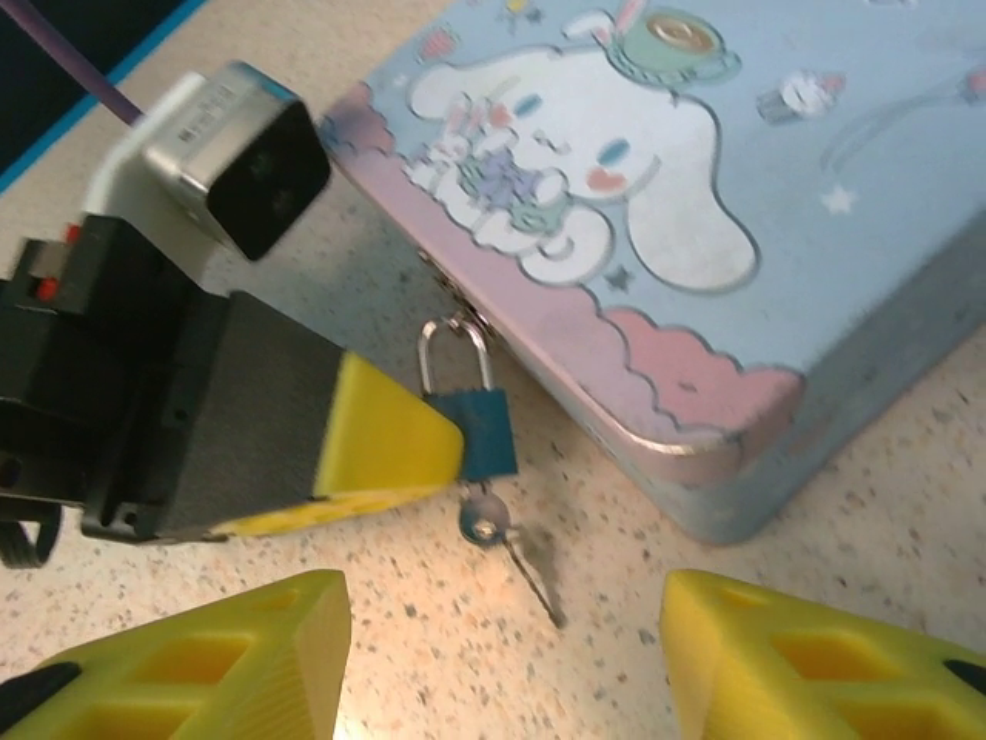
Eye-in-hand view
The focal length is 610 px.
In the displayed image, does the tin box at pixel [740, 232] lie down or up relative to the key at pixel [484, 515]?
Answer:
up
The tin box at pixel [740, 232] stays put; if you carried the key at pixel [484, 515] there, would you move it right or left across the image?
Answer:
right
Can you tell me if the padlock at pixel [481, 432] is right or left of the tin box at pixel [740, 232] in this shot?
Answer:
left
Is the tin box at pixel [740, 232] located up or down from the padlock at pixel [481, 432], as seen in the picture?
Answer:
up
